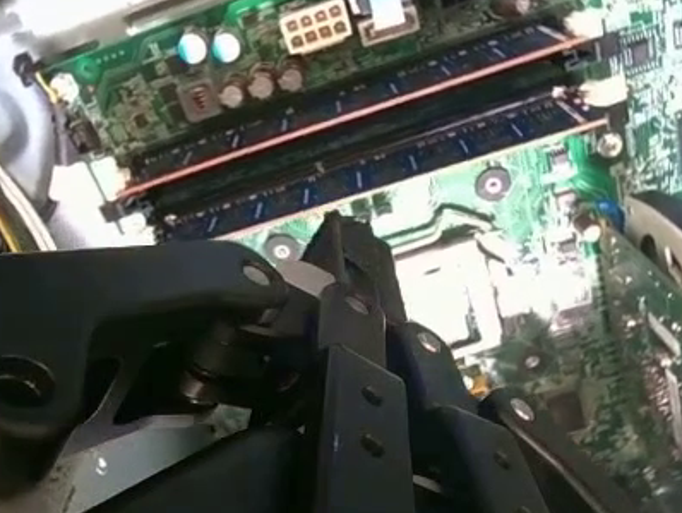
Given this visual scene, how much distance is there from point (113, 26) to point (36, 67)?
0.026 m

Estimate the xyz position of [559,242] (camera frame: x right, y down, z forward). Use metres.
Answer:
(0.076, -0.005, 0.238)

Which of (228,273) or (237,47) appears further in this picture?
(237,47)

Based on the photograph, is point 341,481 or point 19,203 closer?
point 341,481

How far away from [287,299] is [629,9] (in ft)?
0.500

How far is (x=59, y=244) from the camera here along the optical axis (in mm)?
239

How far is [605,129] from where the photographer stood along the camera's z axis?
221 mm

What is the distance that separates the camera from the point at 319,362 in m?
0.096

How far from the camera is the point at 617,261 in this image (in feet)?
0.719

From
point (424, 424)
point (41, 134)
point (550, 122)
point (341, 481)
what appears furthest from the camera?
point (41, 134)

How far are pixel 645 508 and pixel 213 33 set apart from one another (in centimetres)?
24.7

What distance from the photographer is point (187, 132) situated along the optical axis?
0.700ft

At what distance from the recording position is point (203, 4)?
20.0 centimetres

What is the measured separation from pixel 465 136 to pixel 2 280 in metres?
0.147

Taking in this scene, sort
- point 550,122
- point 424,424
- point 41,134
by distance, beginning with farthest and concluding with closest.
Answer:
point 41,134
point 550,122
point 424,424

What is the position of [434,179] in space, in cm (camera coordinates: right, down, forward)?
(3.1, -2.5, 22.5)

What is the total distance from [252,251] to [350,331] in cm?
2.2

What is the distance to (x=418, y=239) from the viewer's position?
0.764 ft

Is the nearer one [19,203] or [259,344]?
[259,344]

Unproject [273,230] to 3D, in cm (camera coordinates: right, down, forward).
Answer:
(-2.3, -0.9, 23.1)

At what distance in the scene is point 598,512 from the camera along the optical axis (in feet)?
0.320

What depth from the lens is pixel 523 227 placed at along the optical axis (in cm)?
23.5

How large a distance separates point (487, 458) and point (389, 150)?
129 millimetres
